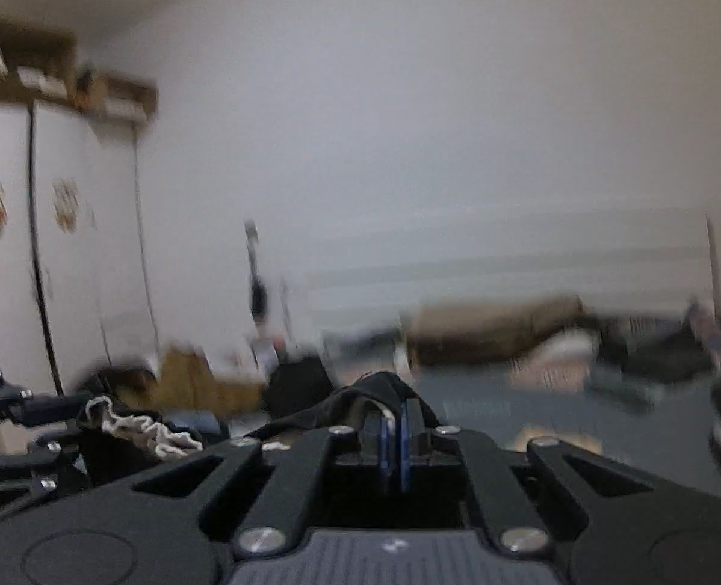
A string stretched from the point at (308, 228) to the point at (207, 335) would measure 2.8 feet.
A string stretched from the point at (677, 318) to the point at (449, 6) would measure 5.4 feet.
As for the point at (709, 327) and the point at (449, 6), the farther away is the point at (449, 6).
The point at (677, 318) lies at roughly 4.7 feet from the camera.
